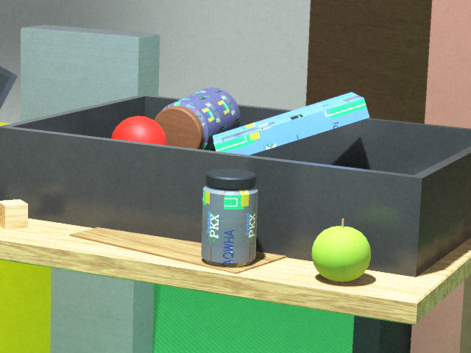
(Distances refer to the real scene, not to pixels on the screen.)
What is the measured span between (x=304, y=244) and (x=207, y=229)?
13.0 centimetres

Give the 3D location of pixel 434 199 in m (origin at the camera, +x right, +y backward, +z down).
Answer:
(0.241, -1.675, 0.028)

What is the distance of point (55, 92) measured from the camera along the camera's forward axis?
386.8cm

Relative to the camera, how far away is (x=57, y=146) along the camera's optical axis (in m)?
1.831

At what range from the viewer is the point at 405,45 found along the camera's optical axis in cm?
670.8

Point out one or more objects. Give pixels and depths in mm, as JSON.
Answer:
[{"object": "cube", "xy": [13, 214], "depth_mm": 1805}, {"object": "jar", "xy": [229, 218], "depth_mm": 1633}]

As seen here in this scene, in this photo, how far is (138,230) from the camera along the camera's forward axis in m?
1.798

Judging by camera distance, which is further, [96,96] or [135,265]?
[96,96]

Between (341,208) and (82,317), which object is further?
(82,317)

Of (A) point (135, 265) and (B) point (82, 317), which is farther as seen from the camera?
(B) point (82, 317)

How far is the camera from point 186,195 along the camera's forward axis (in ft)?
5.769

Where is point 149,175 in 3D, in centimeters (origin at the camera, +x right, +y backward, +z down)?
(-11.0, -177.7, -0.1)

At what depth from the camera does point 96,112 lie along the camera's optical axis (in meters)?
2.075

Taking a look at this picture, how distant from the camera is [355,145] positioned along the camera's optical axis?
6.769 ft

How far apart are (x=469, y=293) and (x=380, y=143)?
187.8cm

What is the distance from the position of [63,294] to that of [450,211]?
2.370 m

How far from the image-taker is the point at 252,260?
166.1 cm

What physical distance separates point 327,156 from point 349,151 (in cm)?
3.7
